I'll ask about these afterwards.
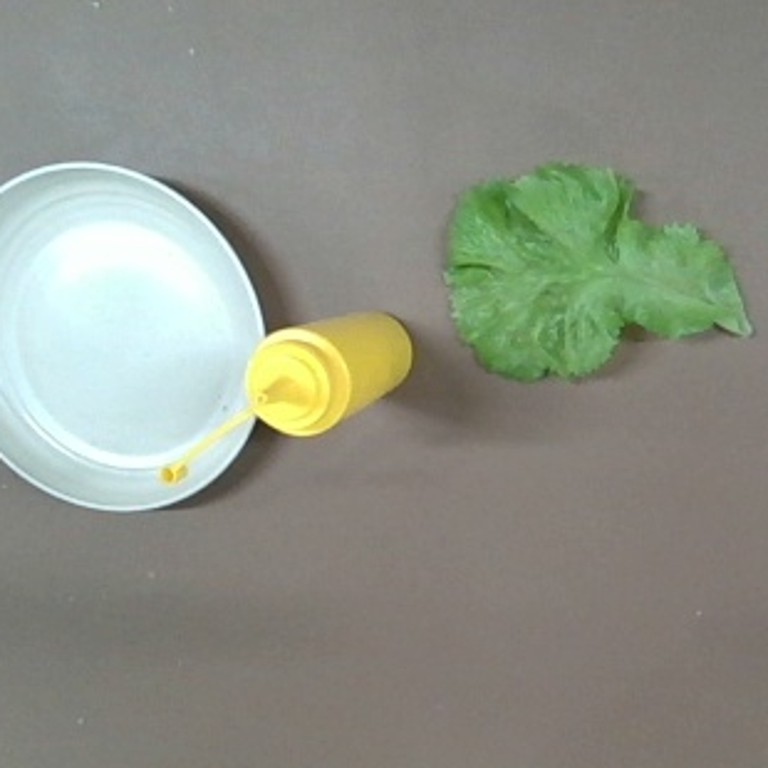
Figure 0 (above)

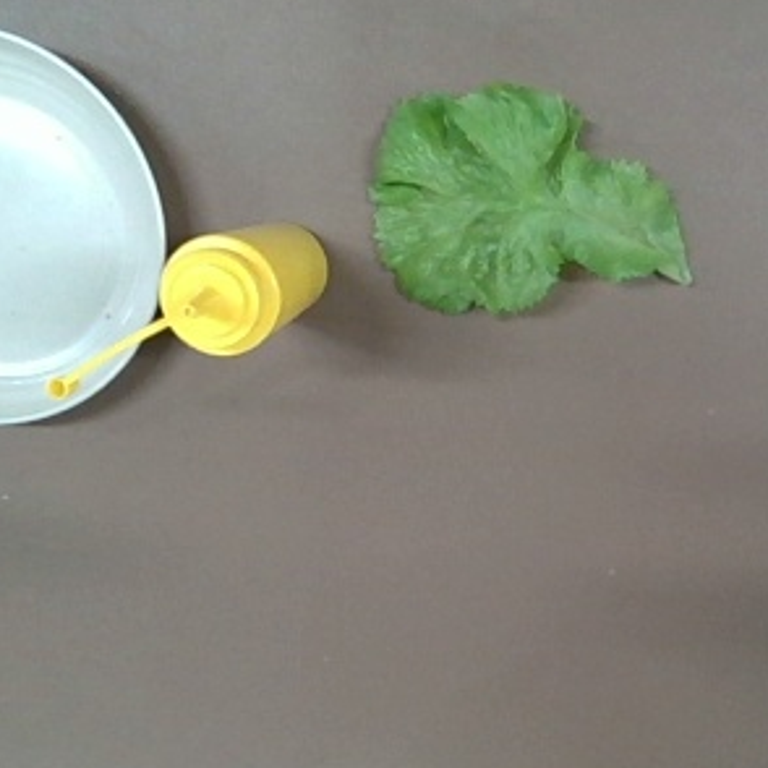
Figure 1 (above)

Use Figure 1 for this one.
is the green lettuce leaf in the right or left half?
right

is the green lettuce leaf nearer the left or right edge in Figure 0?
right

